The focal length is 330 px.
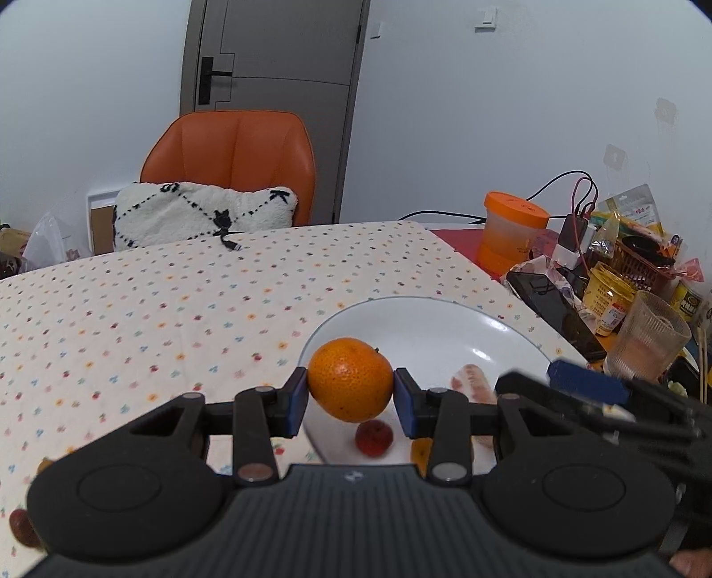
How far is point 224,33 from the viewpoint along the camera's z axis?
1062 millimetres

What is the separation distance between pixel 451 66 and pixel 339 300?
1110 millimetres

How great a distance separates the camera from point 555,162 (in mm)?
737

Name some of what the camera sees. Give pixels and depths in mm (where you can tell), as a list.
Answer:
- pomelo segment (472,382): 234 mm
- small red fruit (373,438): 188 mm
- dark red fruit (20,527)
- small orange (421,449): 174 mm
- white plate (427,324): 288 mm
- dotted tabletop (156,311): 287 mm

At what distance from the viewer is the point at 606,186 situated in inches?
24.26

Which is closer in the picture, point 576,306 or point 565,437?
point 565,437

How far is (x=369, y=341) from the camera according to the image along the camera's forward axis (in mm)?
266

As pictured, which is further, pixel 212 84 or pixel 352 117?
pixel 352 117

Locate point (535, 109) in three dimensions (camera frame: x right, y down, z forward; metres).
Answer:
(0.523, -0.542, 0.738)

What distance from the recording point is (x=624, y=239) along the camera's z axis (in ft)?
1.637

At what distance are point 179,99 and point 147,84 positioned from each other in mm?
185

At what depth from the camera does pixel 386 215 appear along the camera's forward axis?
4.950 ft

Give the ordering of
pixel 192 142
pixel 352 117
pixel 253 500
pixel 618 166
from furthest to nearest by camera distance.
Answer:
1. pixel 352 117
2. pixel 192 142
3. pixel 618 166
4. pixel 253 500

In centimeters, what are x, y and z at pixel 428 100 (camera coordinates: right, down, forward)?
(29.1, -77.0, 110.9)

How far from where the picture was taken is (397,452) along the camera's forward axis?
0.654 ft

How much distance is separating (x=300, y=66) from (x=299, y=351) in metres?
1.593

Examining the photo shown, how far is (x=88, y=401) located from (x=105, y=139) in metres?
1.517

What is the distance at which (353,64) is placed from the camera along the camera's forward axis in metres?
1.425
